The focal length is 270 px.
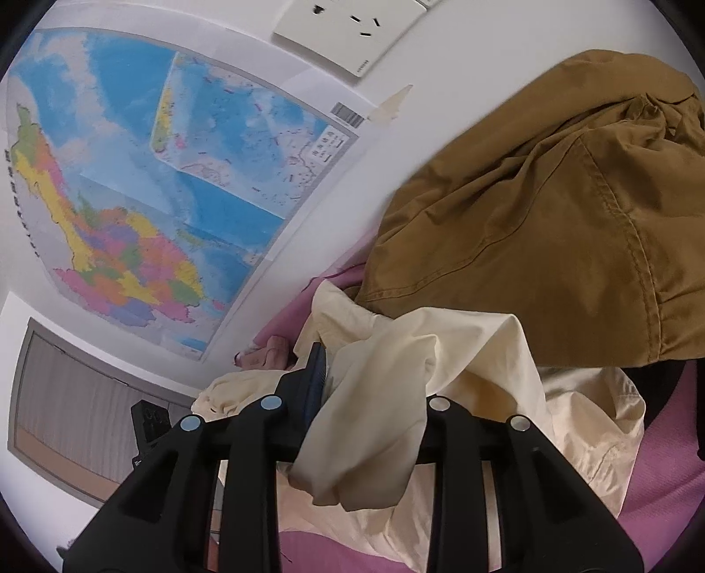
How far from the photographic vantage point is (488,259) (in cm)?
15.0

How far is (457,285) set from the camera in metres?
0.17

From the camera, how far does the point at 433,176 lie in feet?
0.72

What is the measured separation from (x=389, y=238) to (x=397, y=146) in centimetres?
9.0

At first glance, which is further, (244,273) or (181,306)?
(181,306)

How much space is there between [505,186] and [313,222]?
0.716 ft

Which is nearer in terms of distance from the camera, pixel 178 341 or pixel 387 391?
pixel 387 391

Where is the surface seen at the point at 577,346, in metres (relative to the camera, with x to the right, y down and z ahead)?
(0.105, 0.029, 0.092)

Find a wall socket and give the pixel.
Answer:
[347, 31]

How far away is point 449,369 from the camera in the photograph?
0.10 metres

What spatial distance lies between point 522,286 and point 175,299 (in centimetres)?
58.2

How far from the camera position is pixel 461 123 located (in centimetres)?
20.2

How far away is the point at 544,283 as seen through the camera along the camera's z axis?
107 mm

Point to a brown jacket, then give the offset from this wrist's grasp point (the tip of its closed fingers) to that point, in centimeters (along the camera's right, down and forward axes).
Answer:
(550, 211), offset (10.5, -7.5, -1.5)

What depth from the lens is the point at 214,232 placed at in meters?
0.33

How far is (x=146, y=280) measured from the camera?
426 mm

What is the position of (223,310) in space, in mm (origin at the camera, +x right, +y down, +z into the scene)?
(-260, 53, 503)

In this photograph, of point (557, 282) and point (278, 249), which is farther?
point (278, 249)

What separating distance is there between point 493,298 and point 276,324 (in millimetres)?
440

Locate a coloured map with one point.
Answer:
(146, 185)
